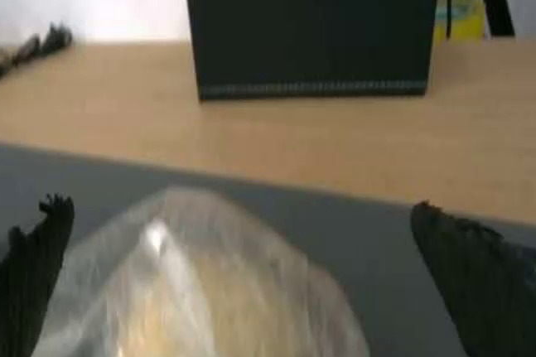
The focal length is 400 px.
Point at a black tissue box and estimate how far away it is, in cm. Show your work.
Position in the image: (321, 10)
Edge pixels: (189, 10), (435, 4)
Apparent size = √((435 - 189)² + (10 - 4)²) = 246 px
True size ≈ 19.5 cm
Distance = focal length · true size / apparent size = 400 · 19.5 / 246 = 31.7 cm
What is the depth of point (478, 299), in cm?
9.4
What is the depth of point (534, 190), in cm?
25.0
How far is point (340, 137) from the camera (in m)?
0.319
